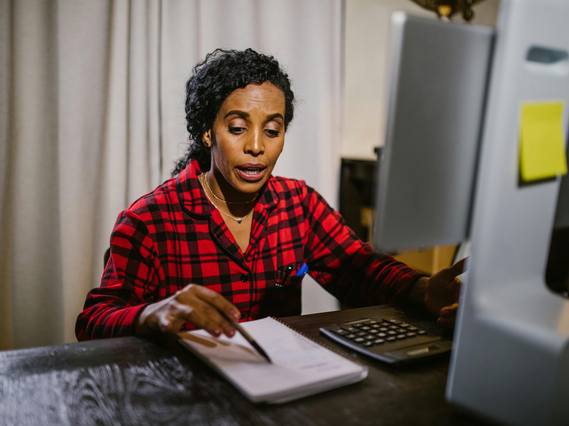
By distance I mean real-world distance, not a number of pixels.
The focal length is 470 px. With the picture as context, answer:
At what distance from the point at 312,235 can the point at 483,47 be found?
87 cm

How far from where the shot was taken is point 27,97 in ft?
5.41

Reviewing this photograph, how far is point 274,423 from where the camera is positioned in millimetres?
529

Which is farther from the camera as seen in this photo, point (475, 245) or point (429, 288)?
point (429, 288)

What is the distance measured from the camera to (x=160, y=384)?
0.61m

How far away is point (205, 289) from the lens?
2.40ft

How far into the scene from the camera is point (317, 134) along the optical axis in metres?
2.24

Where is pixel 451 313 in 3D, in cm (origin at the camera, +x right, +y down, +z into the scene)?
(29, 18, 82)

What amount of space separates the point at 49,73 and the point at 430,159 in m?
1.59

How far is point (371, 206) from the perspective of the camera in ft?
8.22

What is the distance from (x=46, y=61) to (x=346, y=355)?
155cm

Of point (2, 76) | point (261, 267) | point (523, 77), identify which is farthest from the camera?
point (2, 76)

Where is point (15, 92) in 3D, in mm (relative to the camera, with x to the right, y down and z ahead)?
(-930, -419, 1630)

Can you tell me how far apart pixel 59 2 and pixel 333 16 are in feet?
3.87

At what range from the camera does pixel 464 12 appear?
246 centimetres

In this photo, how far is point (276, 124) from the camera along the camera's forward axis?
1206 mm

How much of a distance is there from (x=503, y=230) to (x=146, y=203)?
81 cm

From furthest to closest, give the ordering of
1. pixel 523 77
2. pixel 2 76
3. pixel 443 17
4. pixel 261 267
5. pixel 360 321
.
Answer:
pixel 443 17 > pixel 2 76 > pixel 261 267 > pixel 360 321 > pixel 523 77

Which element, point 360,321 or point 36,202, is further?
point 36,202

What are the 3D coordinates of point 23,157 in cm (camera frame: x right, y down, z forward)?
(-92, -20, 167)

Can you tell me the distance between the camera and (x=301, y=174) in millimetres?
2248

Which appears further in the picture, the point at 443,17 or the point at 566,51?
the point at 443,17

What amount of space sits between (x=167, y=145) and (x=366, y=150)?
125 cm
